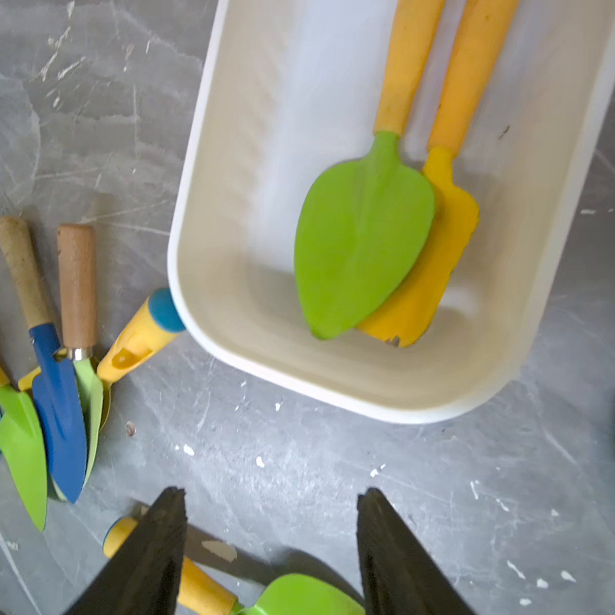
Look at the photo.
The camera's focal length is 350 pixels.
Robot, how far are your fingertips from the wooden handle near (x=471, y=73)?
about 20.7 centimeters
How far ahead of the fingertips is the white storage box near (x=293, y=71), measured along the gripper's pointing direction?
about 19.4 centimeters
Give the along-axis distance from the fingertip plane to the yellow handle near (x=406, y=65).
about 15.2 centimeters
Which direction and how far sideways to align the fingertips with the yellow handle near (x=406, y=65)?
7.5 centimeters right
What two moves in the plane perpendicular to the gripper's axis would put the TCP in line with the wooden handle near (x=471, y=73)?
10.4 centimeters right; 10.9 centimeters up
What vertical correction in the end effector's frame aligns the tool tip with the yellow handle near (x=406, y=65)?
11.3 centimeters up
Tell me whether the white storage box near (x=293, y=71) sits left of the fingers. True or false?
false
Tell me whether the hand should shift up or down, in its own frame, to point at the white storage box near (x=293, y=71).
up
